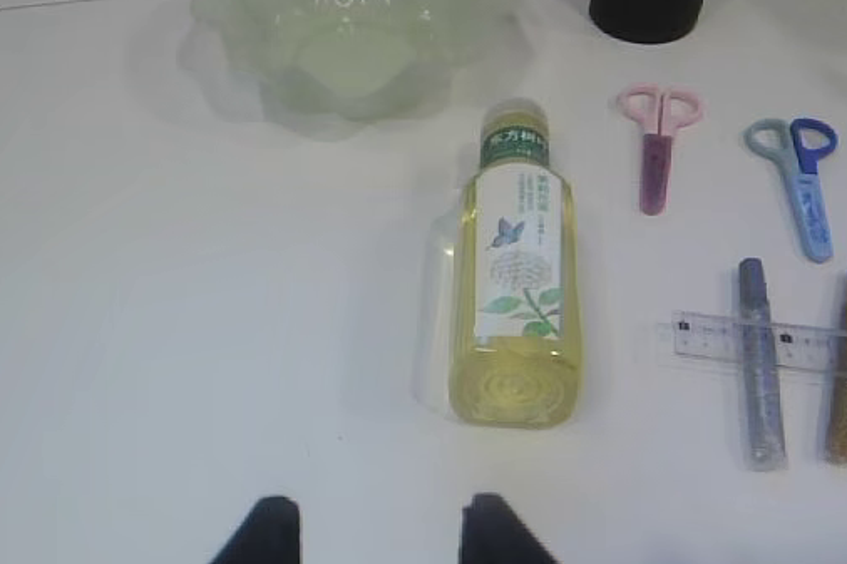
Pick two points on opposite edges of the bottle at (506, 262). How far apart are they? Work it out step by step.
Actual size ≈ 5.6 cm
Edges: (457, 260), (574, 266)
Size in the image = sqrt((574 - 457)^2 + (266 - 260)^2) = 117 px
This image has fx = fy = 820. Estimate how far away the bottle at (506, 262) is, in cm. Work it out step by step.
Depth = focal length * actual size / size in the image = 820 * 5.6 / 117 = 39.2 cm
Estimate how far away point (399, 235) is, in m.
0.49
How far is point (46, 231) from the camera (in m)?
0.50
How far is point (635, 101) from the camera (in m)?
0.56
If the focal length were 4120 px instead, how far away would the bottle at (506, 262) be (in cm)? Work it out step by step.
Depth = focal length * actual size / size in the image = 4120 * 5.6 / 117 = 197.2 cm
